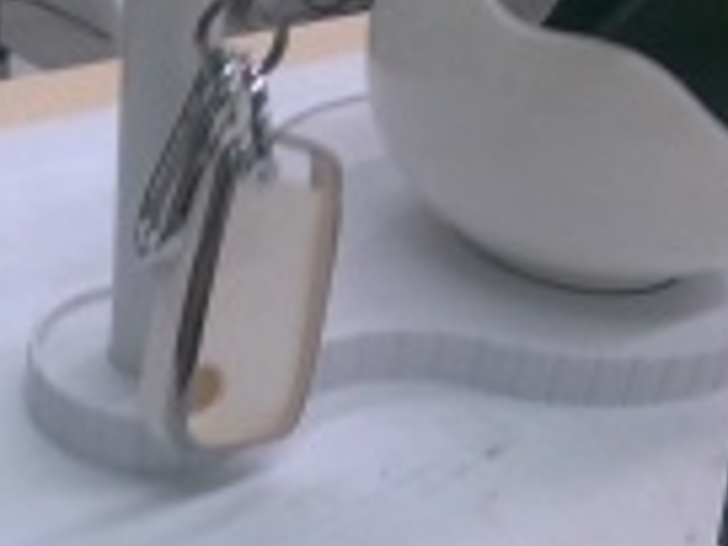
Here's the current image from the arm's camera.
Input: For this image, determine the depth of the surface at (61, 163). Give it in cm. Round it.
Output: 38 cm
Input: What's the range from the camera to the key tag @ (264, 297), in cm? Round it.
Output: 23 cm
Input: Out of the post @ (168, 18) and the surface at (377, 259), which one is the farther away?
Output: The surface at (377, 259)
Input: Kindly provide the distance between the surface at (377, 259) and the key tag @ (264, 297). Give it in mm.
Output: 102 mm
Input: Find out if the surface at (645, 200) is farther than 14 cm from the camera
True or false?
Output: True
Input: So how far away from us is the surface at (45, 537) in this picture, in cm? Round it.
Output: 24 cm
